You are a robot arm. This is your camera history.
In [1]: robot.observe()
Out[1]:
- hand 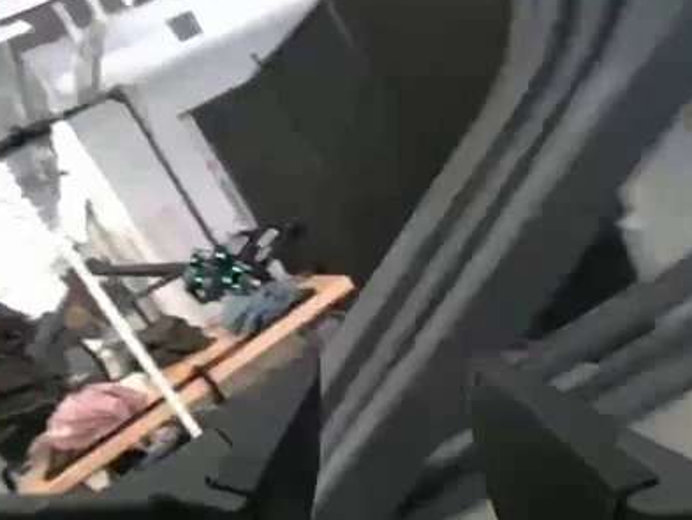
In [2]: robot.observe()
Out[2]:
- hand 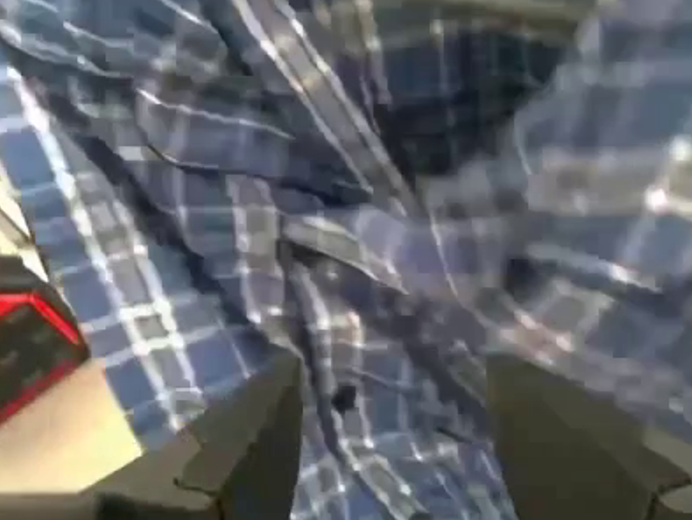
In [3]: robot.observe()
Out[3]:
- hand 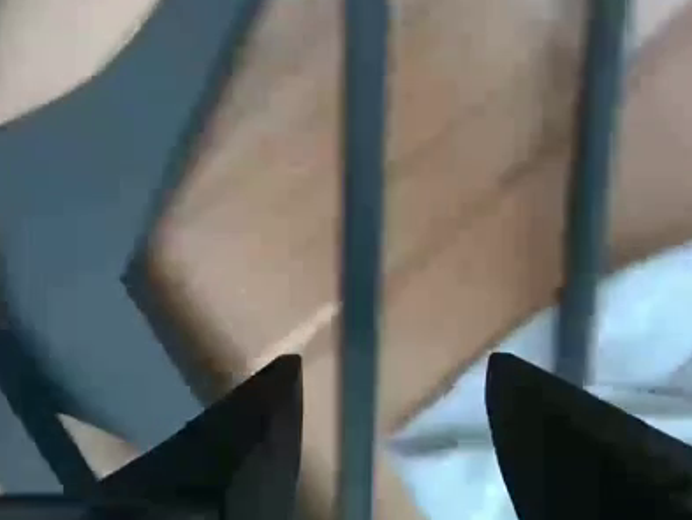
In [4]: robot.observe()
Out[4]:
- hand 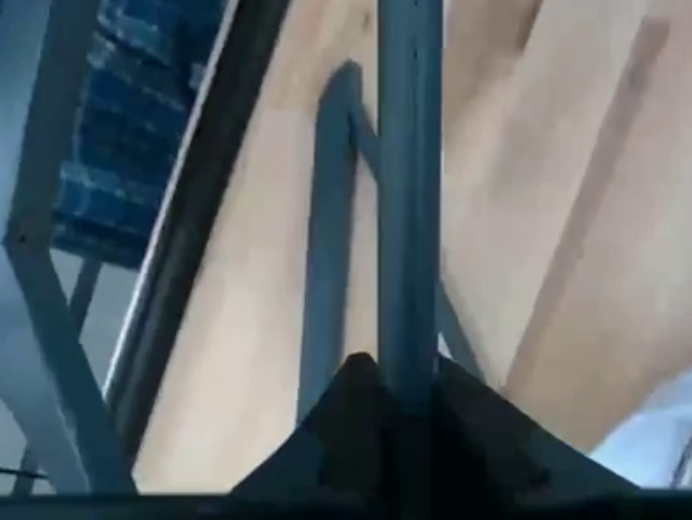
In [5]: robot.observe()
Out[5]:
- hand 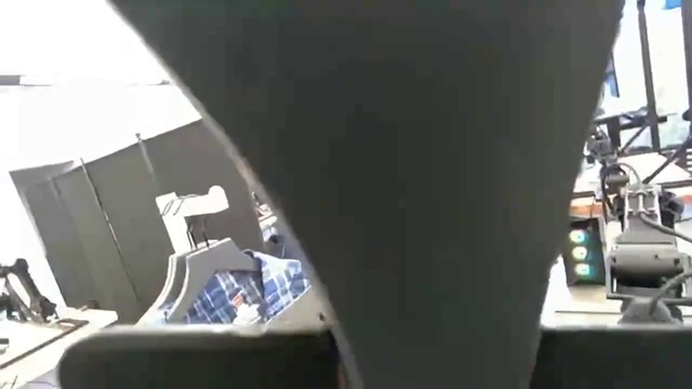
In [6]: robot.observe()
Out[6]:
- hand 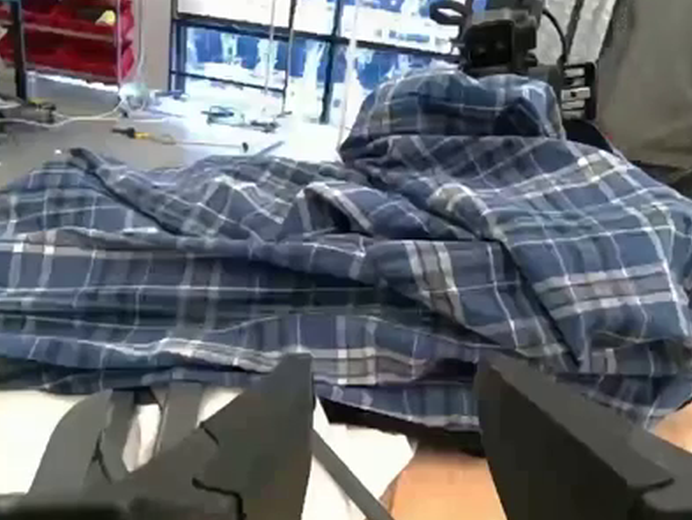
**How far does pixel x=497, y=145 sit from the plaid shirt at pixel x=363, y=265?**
19.5 centimeters.

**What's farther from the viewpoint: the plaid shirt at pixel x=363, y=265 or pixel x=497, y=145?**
Pixel x=497, y=145.

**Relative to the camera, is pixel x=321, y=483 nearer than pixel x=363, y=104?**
Yes.

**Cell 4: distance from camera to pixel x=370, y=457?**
6.4 centimeters.

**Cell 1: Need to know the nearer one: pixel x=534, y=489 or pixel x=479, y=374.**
Pixel x=534, y=489.

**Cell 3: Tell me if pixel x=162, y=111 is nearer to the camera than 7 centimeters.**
No.

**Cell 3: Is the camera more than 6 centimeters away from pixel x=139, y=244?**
Yes.

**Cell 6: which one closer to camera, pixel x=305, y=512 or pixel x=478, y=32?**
Pixel x=305, y=512.

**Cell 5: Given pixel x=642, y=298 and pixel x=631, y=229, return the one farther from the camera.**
Pixel x=631, y=229.

